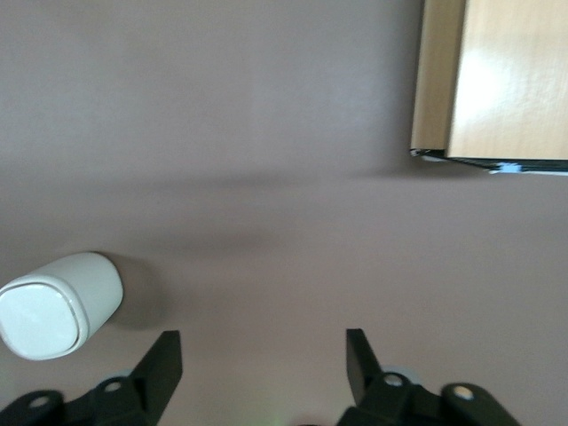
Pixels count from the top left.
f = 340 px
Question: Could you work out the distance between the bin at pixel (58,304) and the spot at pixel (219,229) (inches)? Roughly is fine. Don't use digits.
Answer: Ten inches.

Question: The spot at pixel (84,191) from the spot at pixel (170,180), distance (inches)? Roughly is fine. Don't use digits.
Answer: Six inches.

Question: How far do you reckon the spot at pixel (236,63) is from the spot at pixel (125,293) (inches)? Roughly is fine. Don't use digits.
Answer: Eighteen inches.

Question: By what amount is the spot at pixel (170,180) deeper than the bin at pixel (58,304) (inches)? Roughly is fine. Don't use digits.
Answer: Three inches.

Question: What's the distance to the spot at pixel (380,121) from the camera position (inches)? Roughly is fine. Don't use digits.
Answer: Twenty-one inches.

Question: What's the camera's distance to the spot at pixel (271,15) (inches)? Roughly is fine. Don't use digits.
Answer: Twenty inches.

